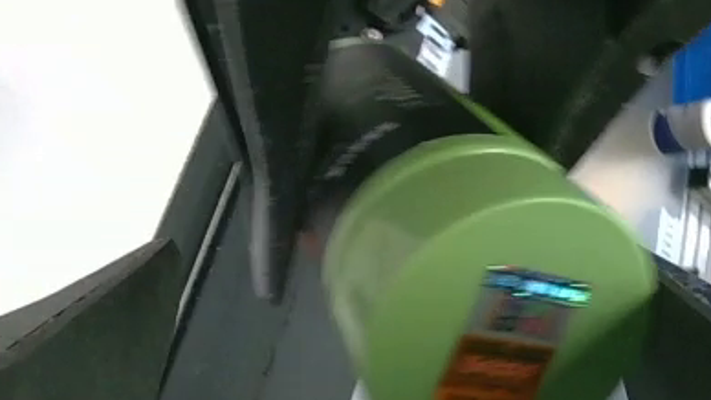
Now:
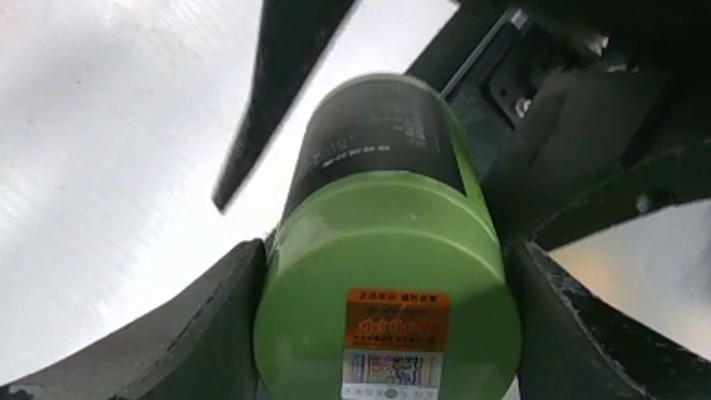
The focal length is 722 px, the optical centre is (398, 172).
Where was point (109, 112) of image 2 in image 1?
out of view
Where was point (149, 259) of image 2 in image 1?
hidden
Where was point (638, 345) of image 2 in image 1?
on the gripper
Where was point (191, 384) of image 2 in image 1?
on the gripper
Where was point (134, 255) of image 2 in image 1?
hidden
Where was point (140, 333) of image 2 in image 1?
on the gripper
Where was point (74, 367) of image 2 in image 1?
on the gripper
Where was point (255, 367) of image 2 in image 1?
on the gripper
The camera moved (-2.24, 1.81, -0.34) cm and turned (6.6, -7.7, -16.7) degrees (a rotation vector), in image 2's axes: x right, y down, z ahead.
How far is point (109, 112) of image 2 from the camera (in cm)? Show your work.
In image 1: out of view, so can't triangulate
Depth by eye ≈ 37.4 cm
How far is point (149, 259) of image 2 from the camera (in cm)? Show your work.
In image 1: hidden, so can't triangulate
Depth by eye ≈ 38.3 cm
